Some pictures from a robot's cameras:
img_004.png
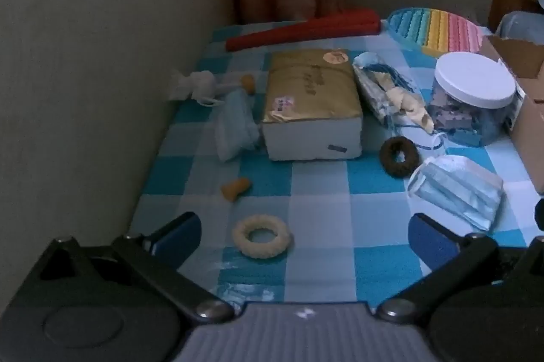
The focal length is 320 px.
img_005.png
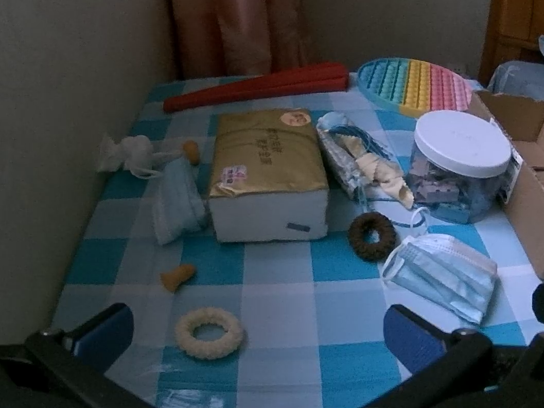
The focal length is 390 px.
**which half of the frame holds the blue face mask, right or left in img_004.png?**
right

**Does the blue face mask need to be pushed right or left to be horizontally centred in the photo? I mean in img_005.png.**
left

